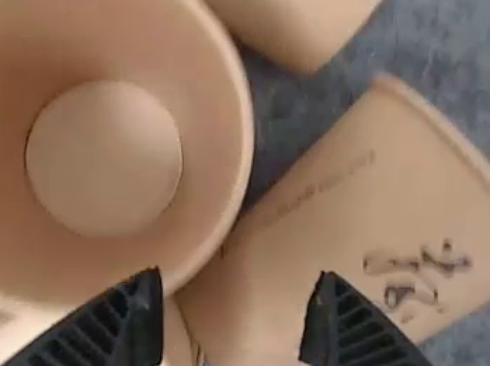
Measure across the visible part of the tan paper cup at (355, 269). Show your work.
Real size ≈ 5.9 cm
Opposite edges: (273, 188), (424, 338)
Apparent size = √((424 - 273)² + (338 - 188)²) = 213 px
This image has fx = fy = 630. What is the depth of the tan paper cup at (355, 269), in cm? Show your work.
Depth = focal length · real size / apparent size = 630 · 5.9 / 213 = 17.5 cm
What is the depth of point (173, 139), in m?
0.222
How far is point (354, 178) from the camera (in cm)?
16.4
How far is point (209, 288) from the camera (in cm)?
18.1
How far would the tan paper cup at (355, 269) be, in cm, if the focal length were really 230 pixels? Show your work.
Depth = focal length · real size / apparent size = 230 · 5.9 / 213 = 6.4 cm
